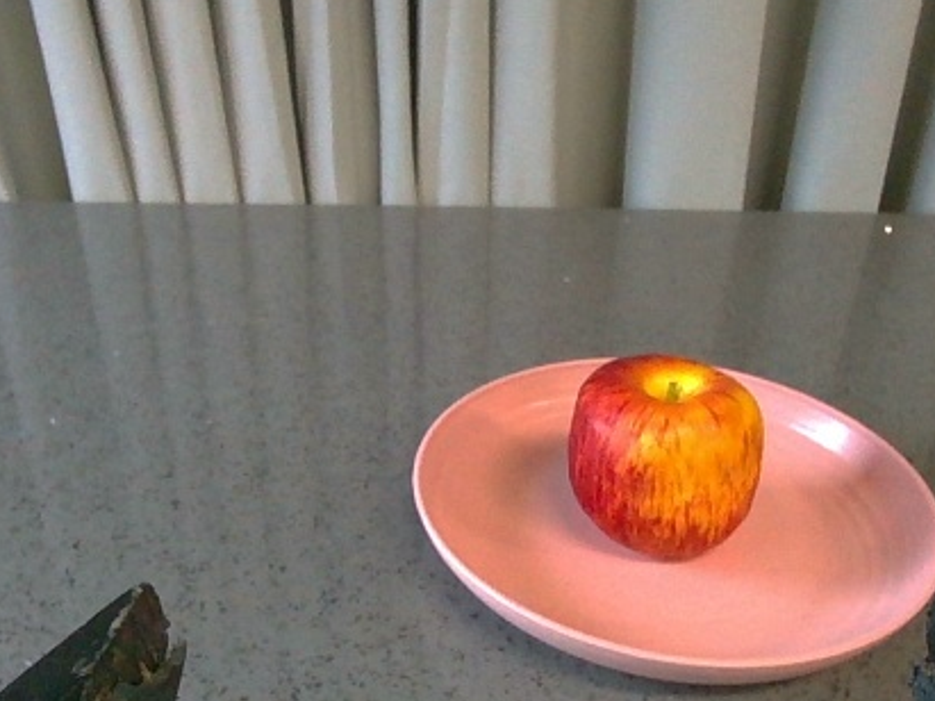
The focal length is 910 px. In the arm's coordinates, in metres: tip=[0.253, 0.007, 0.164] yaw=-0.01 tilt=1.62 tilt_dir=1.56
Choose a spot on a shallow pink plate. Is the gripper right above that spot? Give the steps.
Shallow pink plate: pixel (815, 576)
Spot straight below the gripper: below the picture
Error right in the picture: about 0.129 m
Error up in the picture: about 0.183 m
Picture right, in the arm's axes = (cos(yaw), sin(yaw)) = (cos(-0.01), sin(-0.01)) = (1.000, -0.010)
Picture up, in the arm's axes = (-sin(yaw), cos(yaw)) = (0.010, 1.000)
Move = error right * picture right + error up * picture up = 0.129 * (1.000, -0.010) + 0.183 * (0.010, 1.000) = (0.131, 0.182) m
New position = tip + move = (0.253, 0.007) + (0.131, 0.182) = (0.384, 0.189) m
Distance to move = sqrt(0.131^2 + 0.182^2) = 0.224 m
Lined up (within 0.02 m)? 0.224 >= 0.02, so no
